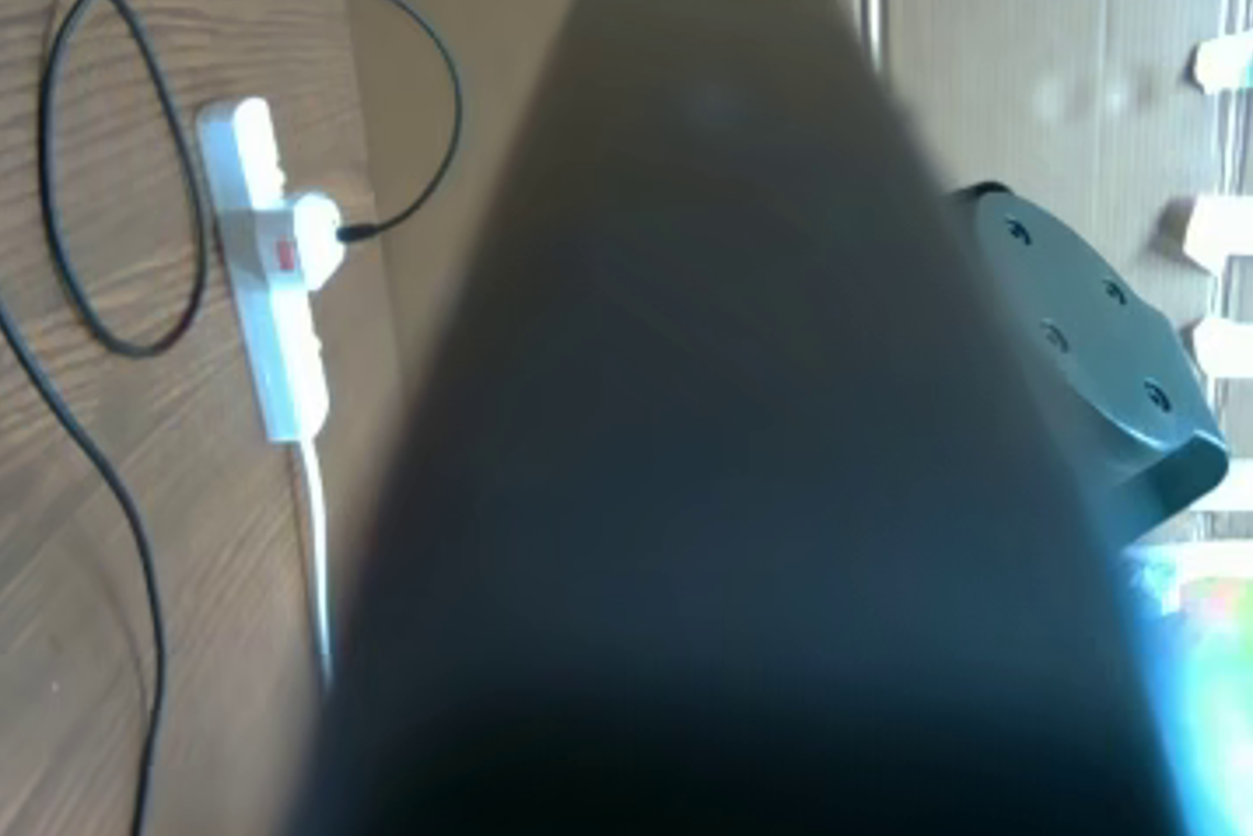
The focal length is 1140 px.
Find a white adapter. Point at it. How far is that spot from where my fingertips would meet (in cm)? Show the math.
Where the fingertips would meet: at (593, 793), depth ≈ 9.5 cm
White adapter: at (278, 232), depth ≈ 64.4 cm
Forward = object depth − fingertip depth = 64.4 − 9.5 = 54.9 cm
Right of the fingertips ≈ -18.4 cm
Down from the fingertips ≈ -12.3 cm
Total distance = √(forward² + right² + down²) = √(54.9² + (-18.4)² + (-12.3)²) = 59.2 cm
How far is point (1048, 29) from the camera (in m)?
0.950
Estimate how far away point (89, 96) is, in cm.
51.1
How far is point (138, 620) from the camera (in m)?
0.520
